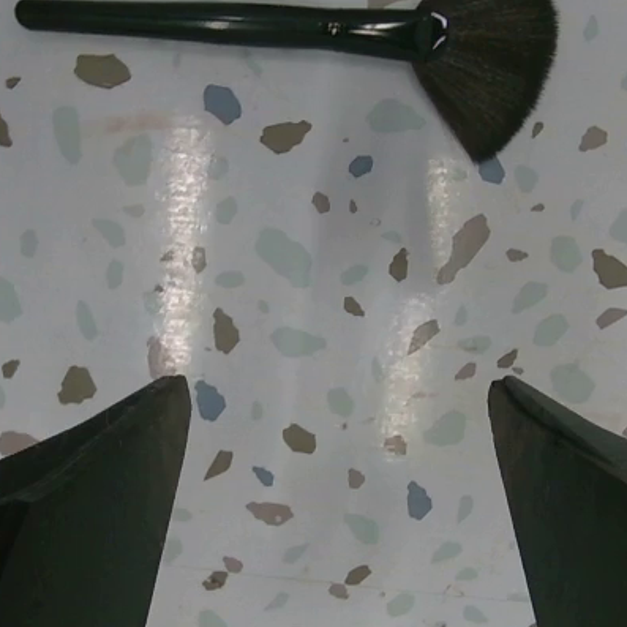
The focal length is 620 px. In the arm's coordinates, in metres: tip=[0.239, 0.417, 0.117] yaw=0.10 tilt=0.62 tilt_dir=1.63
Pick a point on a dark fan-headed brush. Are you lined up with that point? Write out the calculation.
Dark fan-headed brush: pixel (479, 38)
Going straight down, the gripper lands at: (333, 289)
Error right in the image ≈ 0.051 m
Error up in the image ≈ 0.091 m
Image right, in the arm's axes = (cos(yaw), sin(yaw)) = (cos(0.10), sin(0.10)) = (0.995, 0.100)
Image up, in the arm's axes = (-sin(yaw), cos(yaw)) = (-0.100, 0.995)
Move = error right * image right + error up * image up = 0.051 * (0.995, 0.100) + 0.091 * (-0.100, 0.995) = (0.042, 0.096) m
Goal = tip + move = (0.239, 0.417) + (0.042, 0.096) = (0.281, 0.513) m
Length of the move = sqrt(0.042^2 + 0.096^2) = 0.105 m
Lined up (within 0.02 m)? 0.105 >= 0.02, so no
